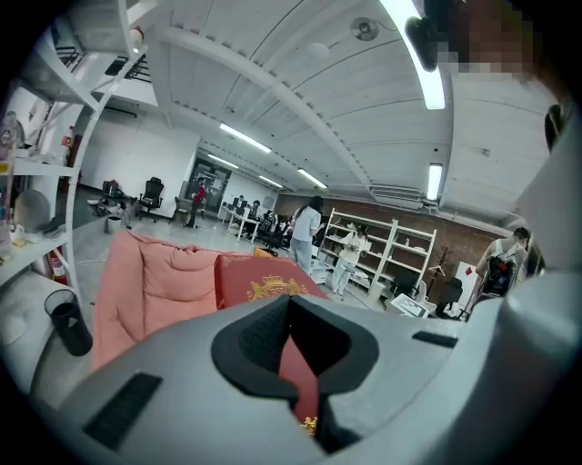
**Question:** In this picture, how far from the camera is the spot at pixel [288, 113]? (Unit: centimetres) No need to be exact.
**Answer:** 200 centimetres

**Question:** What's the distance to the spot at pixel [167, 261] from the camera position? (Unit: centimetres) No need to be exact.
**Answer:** 44 centimetres

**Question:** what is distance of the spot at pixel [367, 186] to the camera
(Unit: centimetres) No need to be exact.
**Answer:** 349 centimetres

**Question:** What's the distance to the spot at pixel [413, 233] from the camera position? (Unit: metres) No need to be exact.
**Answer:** 2.81 metres

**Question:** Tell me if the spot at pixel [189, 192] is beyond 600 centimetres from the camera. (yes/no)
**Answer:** No

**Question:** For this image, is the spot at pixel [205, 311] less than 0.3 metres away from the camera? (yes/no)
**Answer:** No

